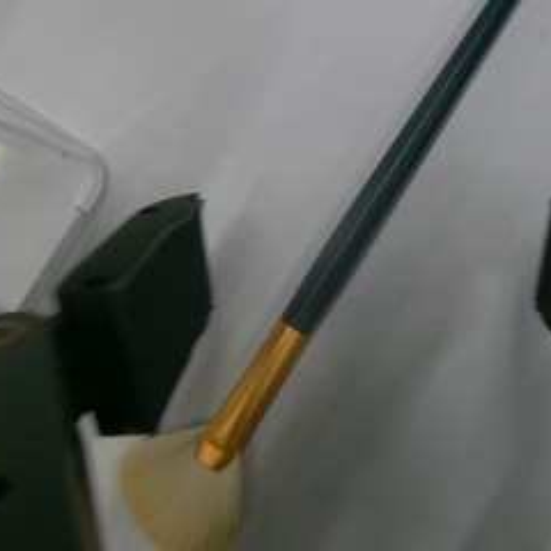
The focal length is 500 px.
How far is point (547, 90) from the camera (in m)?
0.12
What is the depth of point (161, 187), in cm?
11.6
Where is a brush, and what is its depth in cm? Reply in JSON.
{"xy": [180, 464], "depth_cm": 11.0}
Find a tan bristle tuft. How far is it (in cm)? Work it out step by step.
Pixel: (182, 499)
Endpoints: (120, 489), (239, 489)
Span in pixels = 239 - 120 = 119 px
True span: about 2.8 cm
Distance from the camera = focal length * true span / span in pixels = 500 * 2.8 / 119 = 11.8 cm
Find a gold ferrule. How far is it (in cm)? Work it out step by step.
Pixel: (230, 430)
Endpoints: (205, 465), (295, 332)
Span in pixels = sqrt((295 - 205)^2 + (465 - 332)^2) = 161 px
True span: about 3.5 cm
Distance from the camera = focal length * true span / span in pixels = 500 * 3.5 / 161 = 10.9 cm
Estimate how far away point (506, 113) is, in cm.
11.7
